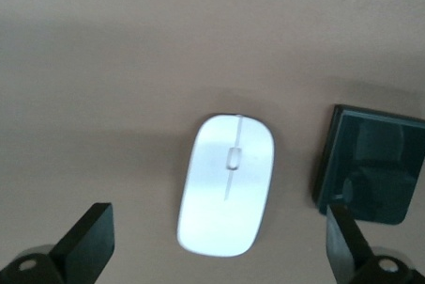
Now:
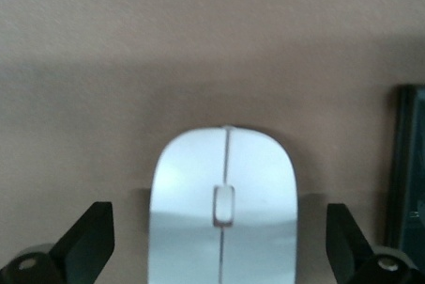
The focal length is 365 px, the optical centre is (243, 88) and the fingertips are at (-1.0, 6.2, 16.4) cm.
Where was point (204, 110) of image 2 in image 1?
[226, 103]
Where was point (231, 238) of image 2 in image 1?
[236, 176]
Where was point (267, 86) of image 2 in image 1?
[263, 94]
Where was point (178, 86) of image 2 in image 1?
[213, 88]
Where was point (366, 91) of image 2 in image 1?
[316, 105]
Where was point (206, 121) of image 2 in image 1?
[227, 110]
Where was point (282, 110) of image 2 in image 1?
[269, 109]
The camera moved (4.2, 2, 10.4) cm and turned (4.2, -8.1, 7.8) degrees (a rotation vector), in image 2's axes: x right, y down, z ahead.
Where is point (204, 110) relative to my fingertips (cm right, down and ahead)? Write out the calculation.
In image 1: (226, 103)
Lens distortion: small
With the camera's turn undone = (226, 103) rotated by (-4.2, 8.1, -7.8) degrees = (282, 129)
Shift in x = 282 - 204 = 78 px
Pixels from centre = 282 - 243 = 39 px
Depth = (focal length * move right - pixels from centre * move ahead) / shift = (365 * 4.2 - 39 * 10.4) / 78 = (1533 - 405.6) / 78 = 1127.4 / 78 = 14.5 cm
Right of the camera = (x - centre x) * depth / focal length = (204 - 243) * 14.5 / 365 = -1.5 cm
Down from the camera = (y - centre y) * depth / focal length = (110 - 88) * 14.5 / 365 = 0.9 cm
From the fingertips = (right, down, depth) - fingertips = (-1.5, 0.9, 14.5) - (-1.0, 6.2, 16.4) = (-0.5, -5.3, -1.9) cm
If I closed now, would that point be between the fingertips? no
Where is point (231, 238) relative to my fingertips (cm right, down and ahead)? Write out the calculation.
In image 1: (236, 176)
Lens distortion: small
With the camera's turn undone = (236, 176) rotated by (-4.2, 8.1, -7.8) degrees = (302, 202)
Shift in x = 302 - 231 = 71 px
Pixels from centre = 302 - 243 = 59 px
Depth = (focal length * move right - pixels from centre * move ahead) / shift = (365 * 4.2 - 59 * 10.4) / 71 = (1533 - 613.6) / 71 = 919.4 / 71 = 12.9 cm
Right of the camera = (x - centre x) * depth / focal length = (231 - 243) * 12.9 / 365 = -0.4 cm
Down from the camera = (y - centre y) * depth / focal length = (238 - 88) * 12.9 / 365 = 5.3 cm
From the fingertips = (right, down, depth) - fingertips = (-0.4, 5.3, 12.9) - (-1.0, 6.2, 16.4) = (0.6, -0.9, -3.5) cm
If I closed now, would that point be between the fingertips? maybe
